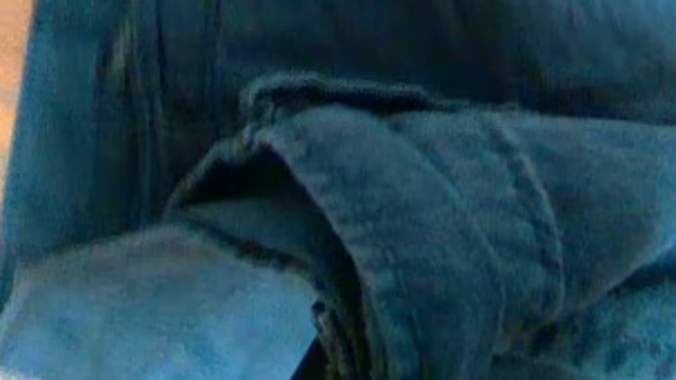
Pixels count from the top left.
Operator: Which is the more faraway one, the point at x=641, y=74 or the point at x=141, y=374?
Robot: The point at x=641, y=74.
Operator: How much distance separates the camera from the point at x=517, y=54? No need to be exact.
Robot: 30 cm.
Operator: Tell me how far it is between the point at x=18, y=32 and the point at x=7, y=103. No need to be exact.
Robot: 2 cm.
